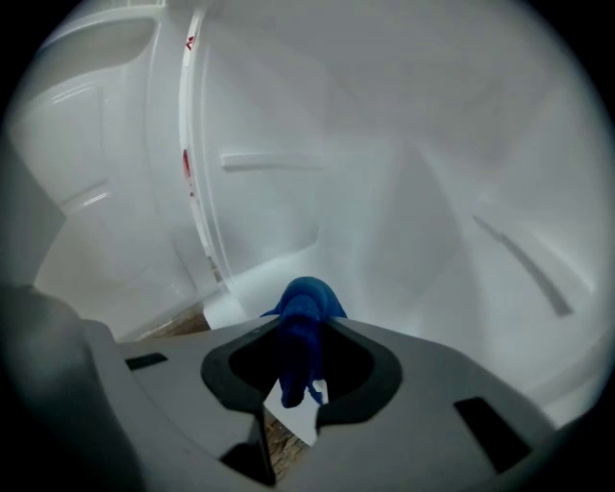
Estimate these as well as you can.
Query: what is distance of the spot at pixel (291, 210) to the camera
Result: 0.185 metres
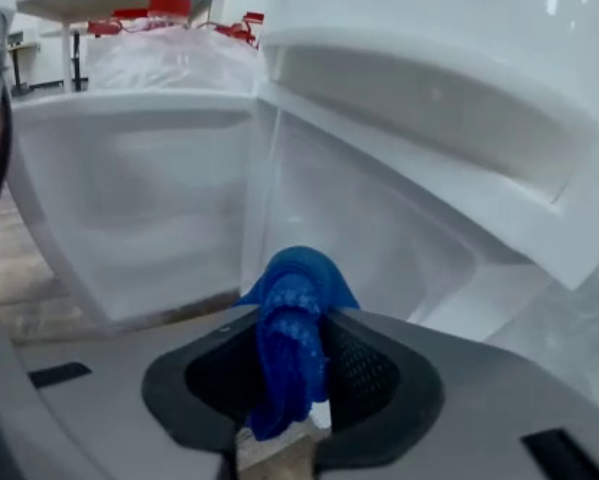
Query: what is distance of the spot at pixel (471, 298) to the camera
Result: 0.118 metres
